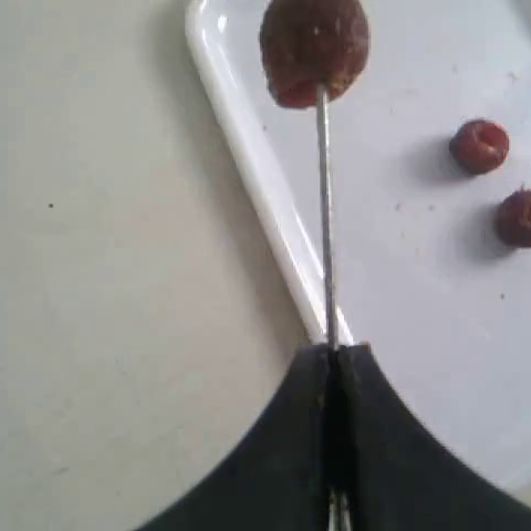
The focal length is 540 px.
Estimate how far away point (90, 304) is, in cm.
21.3
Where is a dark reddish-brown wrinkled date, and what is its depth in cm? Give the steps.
Position in the image: (312, 39)
Edge pixels: (262, 54), (367, 54)
Size in pixels = 367 − 262 = 105 px
True size ≈ 2.1 cm
Distance from the camera = focal length × true size / size in pixels = 540 × 2.1 / 105 = 10.8 cm
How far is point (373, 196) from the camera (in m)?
0.249
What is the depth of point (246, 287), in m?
0.228
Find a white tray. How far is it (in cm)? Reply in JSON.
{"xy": [521, 353], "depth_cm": 24.7}
